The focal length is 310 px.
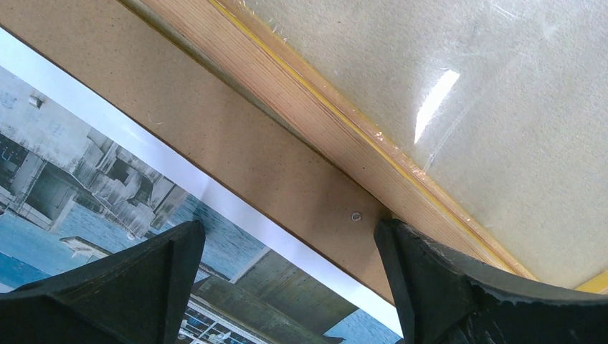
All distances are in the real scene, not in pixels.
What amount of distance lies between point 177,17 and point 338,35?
59 mm

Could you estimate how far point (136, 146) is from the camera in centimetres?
13.1

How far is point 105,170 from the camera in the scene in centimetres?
13.6

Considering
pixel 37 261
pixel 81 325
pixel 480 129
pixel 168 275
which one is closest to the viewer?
pixel 81 325

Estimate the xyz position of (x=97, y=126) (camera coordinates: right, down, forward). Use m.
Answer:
(-0.087, -0.020, 0.127)

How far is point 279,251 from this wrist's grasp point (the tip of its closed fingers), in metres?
0.017

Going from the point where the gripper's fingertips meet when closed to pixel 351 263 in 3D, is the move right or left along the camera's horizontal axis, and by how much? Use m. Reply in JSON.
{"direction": "right", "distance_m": 0.030}

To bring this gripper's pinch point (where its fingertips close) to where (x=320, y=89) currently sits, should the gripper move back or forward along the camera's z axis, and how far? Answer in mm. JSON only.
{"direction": "back", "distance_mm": 25}

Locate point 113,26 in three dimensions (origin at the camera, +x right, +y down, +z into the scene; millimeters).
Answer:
(-72, -55, 112)

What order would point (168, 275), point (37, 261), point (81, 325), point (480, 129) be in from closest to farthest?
point (81, 325), point (168, 275), point (480, 129), point (37, 261)

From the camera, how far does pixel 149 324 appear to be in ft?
0.326

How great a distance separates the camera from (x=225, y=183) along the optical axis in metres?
0.140

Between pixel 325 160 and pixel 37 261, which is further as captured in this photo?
pixel 37 261

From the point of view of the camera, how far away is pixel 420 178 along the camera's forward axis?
0.461 ft

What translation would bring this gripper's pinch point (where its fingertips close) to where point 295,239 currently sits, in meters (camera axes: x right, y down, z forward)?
(0.001, 0.007, 0.004)

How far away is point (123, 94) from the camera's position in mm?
122

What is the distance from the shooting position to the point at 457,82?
12.4 centimetres

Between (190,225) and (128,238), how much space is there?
4.3cm

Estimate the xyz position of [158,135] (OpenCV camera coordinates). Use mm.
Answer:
(-64, -17, 130)

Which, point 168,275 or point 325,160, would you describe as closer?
point 168,275

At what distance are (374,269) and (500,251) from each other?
6.6 cm

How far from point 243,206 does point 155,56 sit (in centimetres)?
7.1

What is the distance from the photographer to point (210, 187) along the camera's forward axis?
0.139 metres

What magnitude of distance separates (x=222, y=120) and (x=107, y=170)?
59 mm

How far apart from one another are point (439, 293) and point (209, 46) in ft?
0.377

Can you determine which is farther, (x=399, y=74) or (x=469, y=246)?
(x=469, y=246)

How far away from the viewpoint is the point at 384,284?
167 mm
